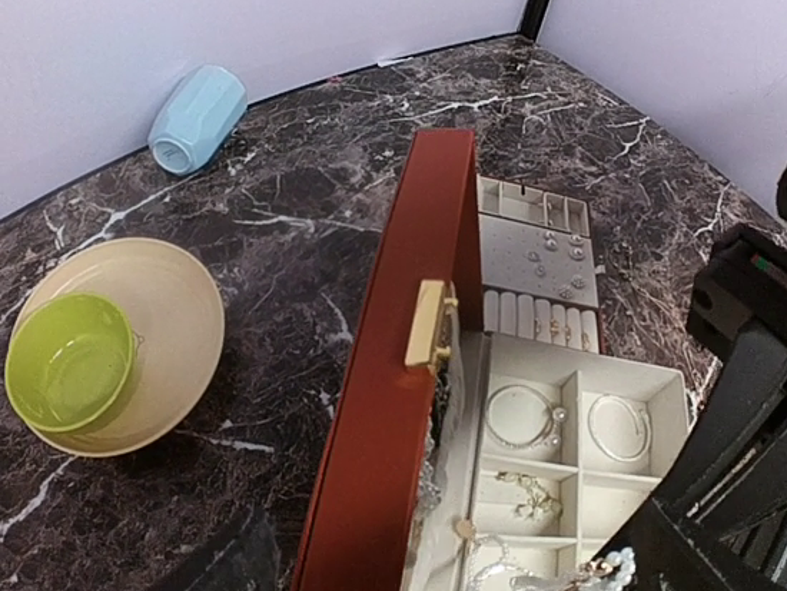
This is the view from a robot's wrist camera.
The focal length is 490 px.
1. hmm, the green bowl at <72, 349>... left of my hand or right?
Left
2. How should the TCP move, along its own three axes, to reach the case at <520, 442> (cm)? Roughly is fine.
Right: 5 cm / down: 17 cm / forward: 21 cm
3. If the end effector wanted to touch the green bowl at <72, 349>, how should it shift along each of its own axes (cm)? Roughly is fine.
Left: 30 cm / down: 9 cm / forward: 20 cm
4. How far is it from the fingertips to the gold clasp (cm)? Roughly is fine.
Approx. 6 cm
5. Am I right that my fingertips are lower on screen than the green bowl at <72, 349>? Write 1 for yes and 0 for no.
1
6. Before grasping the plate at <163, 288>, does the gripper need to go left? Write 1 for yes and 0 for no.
1
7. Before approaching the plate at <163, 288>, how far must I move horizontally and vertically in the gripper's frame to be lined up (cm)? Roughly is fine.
Left: 25 cm / down: 7 cm
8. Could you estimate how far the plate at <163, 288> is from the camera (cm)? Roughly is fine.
Approx. 37 cm
